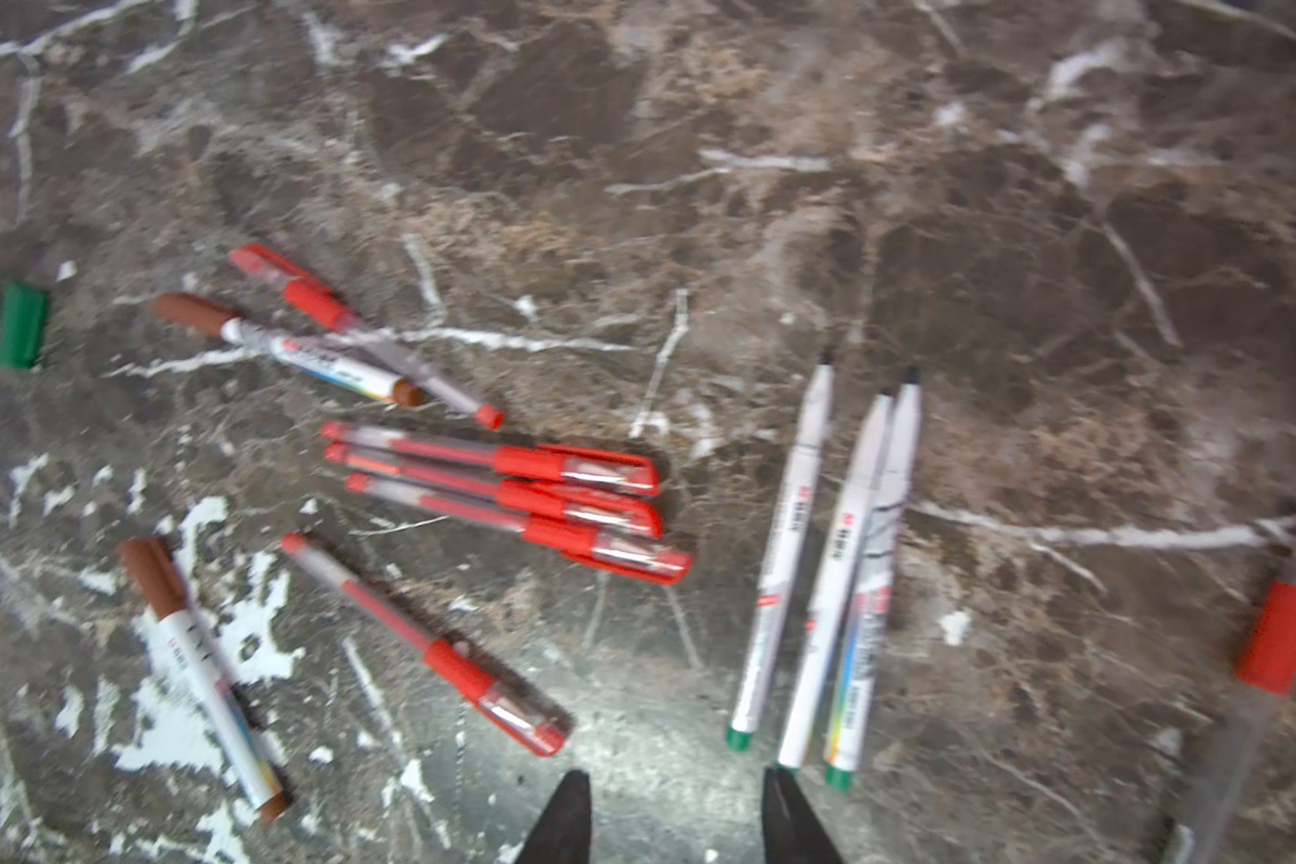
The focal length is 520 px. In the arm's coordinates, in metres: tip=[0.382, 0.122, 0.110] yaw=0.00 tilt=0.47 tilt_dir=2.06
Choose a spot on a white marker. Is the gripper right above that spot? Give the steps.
White marker: pixel (801, 470)
Where the gripper would land: (728, 590)
Error right in the image ~ 0.025 m
Error up in the image ~ 0.043 m
Image right, in the arm's axes = (cos(yaw), sin(yaw)) = (cos(0.00), sin(0.00)) = (1.000, 0.000)
Image up, in the arm's axes = (-sin(yaw), cos(yaw)) = (0.000, 1.000)
Move = error right * image right + error up * image up = 0.025 * (1.000, 0.000) + 0.043 * (0.000, 1.000) = (0.025, 0.043) m
New position = tip + move = (0.382, 0.122) + (0.025, 0.043) = (0.407, 0.165) m
Distance to move = sqrt(0.025**2 + 0.043**2) = 0.050 m
Lined up (within 0.02 m)? 0.050 >= 0.02, so no
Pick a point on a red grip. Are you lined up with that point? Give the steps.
Red grip: pixel (1266, 649)
Where the gripper would land: (728, 590)
Error right in the image ~ 0.156 m
Error up in the image ~ -0.004 m
Image right, in the arm's axes = (cos(yaw), sin(yaw)) = (cos(0.00), sin(0.00)) = (1.000, 0.000)
Image up, in the arm's axes = (-sin(yaw), cos(yaw)) = (0.000, 1.000)
Move = error right * image right + error up * image up = 0.156 * (1.000, 0.000) + (-0.004) * (0.000, 1.000) = (0.156, -0.004) m
New position = tip + move = (0.382, 0.122) + (0.156, -0.004) = (0.538, 0.118) m
Distance to move = sqrt(0.156**2 + (-0.004)**2) = 0.156 m
Lined up (within 0.02 m)? 0.156 >= 0.02, so no
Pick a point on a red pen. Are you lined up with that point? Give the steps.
Red pen: pixel (510, 713)
Where the gripper would land: (728, 590)
Error right in the image ~ -0.084 m
Error up in the image ~ -0.048 m
Image right, in the arm's axes = (cos(yaw), sin(yaw)) = (cos(0.00), sin(0.00)) = (1.000, 0.000)
Image up, in the arm's axes = (-sin(yaw), cos(yaw)) = (0.000, 1.000)
Move = error right * image right + error up * image up = -0.084 * (1.000, 0.000) + (-0.048) * (0.000, 1.000) = (-0.084, -0.048) m
New position = tip + move = (0.382, 0.122) + (-0.084, -0.048) = (0.298, 0.074) m
Distance to move = sqrt((-0.084)**2 + (-0.048)**2) = 0.097 m
Lined up (within 0.02 m)? 0.097 >= 0.02, so no
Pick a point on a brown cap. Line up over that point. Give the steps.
Brown cap: pixel (178, 308)
Where the gripper would land: (728, 590)
Error right in the image ~ -0.253 m
Error up in the image ~ 0.108 m
Image right, in the arm's axes = (cos(yaw), sin(yaw)) = (cos(0.00), sin(0.00)) = (1.000, 0.000)
Image up, in the arm's axes = (-sin(yaw), cos(yaw)) = (0.000, 1.000)
Move = error right * image right + error up * image up = -0.253 * (1.000, 0.000) + 0.108 * (0.000, 1.000) = (-0.253, 0.108) m
New position = tip + move = (0.382, 0.122) + (-0.253, 0.108) = (0.129, 0.230) m
Distance to move = sqrt((-0.253)**2 + 0.108**2) = 0.275 m
Already lined up (within 0.02 m)? 0.275 >= 0.02, so no
